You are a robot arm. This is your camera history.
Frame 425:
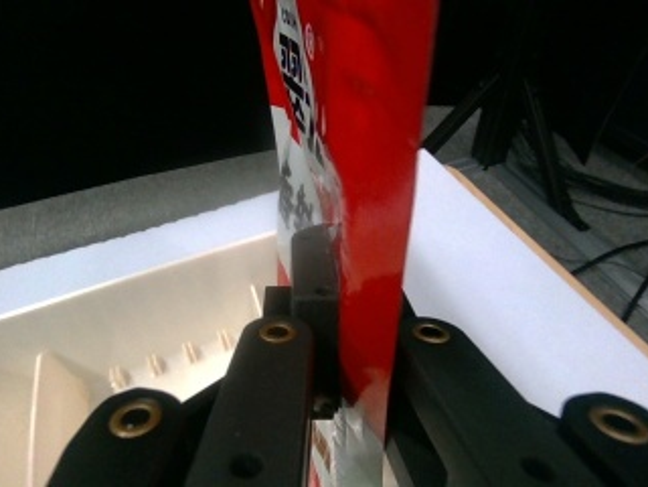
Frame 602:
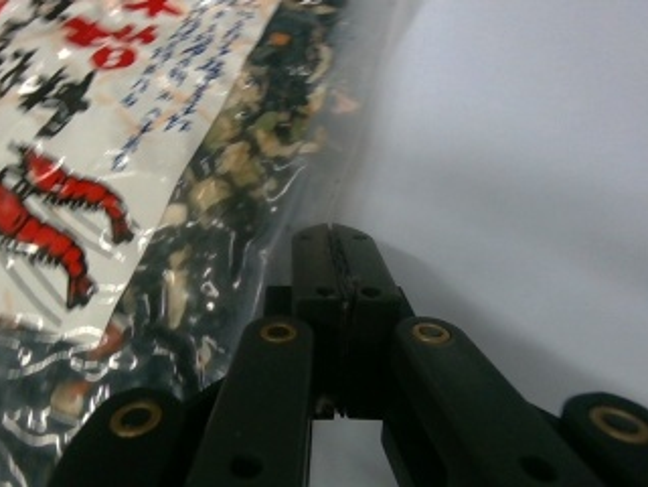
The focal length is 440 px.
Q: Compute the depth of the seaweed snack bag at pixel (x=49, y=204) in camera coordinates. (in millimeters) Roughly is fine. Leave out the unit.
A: 110
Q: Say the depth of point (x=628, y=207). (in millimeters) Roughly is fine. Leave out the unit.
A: 117
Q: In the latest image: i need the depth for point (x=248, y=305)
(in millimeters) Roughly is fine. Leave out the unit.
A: 100
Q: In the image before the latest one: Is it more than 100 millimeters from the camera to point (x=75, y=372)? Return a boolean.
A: true
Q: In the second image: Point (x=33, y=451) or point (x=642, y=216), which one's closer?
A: point (x=33, y=451)
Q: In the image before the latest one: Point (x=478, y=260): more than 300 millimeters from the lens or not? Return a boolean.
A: true
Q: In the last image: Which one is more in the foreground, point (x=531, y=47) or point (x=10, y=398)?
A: point (x=10, y=398)
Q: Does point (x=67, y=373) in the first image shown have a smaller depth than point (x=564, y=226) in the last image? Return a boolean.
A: false
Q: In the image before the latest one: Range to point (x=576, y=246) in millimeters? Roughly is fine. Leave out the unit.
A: 1205
